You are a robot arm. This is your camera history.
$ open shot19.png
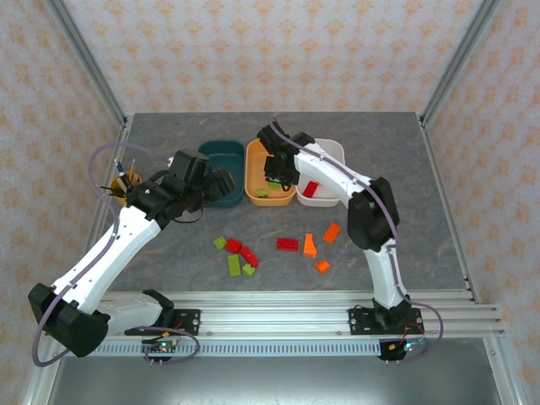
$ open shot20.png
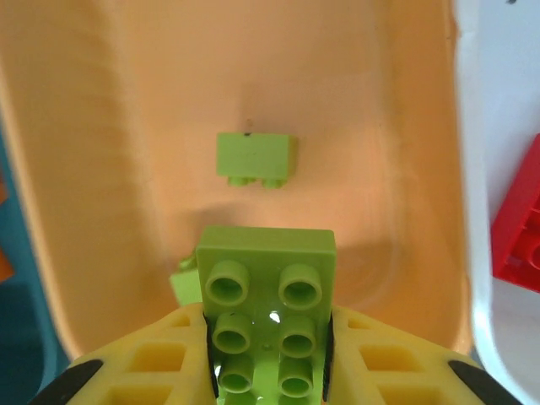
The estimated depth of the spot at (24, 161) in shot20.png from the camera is 12.8 centimeters.
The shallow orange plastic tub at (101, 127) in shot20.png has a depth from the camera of 16.2 centimeters.
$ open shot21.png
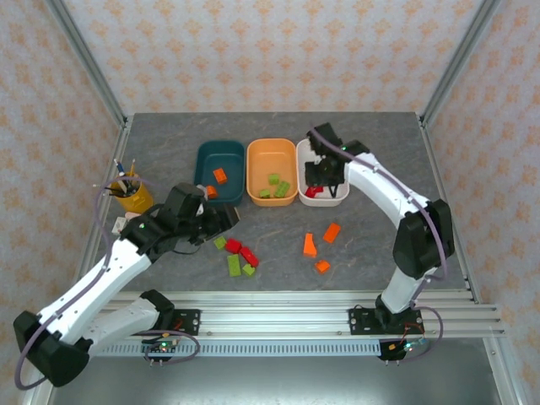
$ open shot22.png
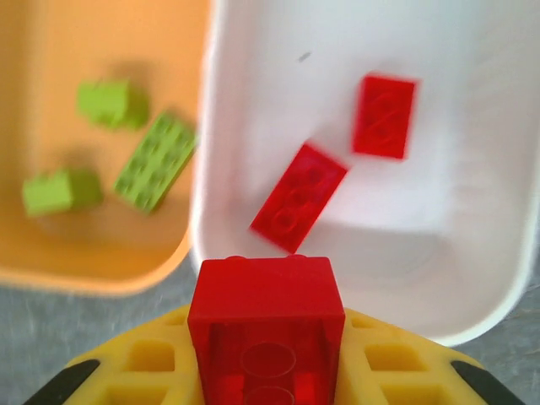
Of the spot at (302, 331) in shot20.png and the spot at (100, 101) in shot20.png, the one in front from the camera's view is the spot at (302, 331) in shot20.png.
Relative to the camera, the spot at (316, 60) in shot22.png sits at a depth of 21.6 centimeters.
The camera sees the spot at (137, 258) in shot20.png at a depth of 17.8 centimeters.
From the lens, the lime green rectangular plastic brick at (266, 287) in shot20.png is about 7.7 centimeters away.
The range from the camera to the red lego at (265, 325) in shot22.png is 6.6 centimeters.
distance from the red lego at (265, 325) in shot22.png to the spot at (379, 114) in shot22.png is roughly 16.1 centimeters
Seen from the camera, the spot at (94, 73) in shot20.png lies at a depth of 15.8 centimeters.
